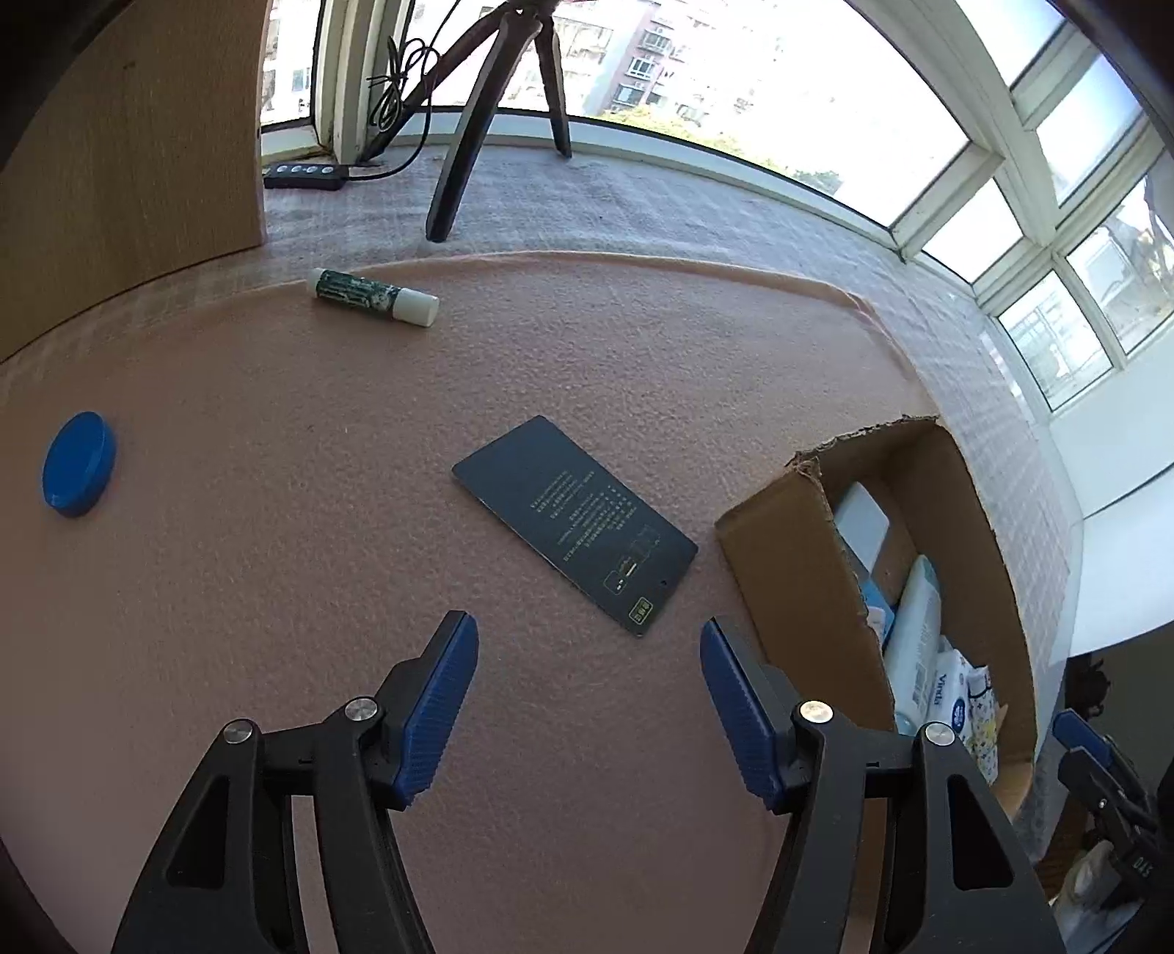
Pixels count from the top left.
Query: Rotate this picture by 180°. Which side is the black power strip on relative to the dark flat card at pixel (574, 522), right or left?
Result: Right.
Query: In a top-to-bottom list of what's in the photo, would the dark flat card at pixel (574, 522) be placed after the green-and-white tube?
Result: Yes.
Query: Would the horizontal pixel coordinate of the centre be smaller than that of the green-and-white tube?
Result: No.
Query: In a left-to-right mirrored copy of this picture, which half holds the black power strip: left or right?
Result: Right.
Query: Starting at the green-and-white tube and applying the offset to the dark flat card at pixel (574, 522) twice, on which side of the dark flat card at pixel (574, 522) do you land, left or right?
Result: Right.
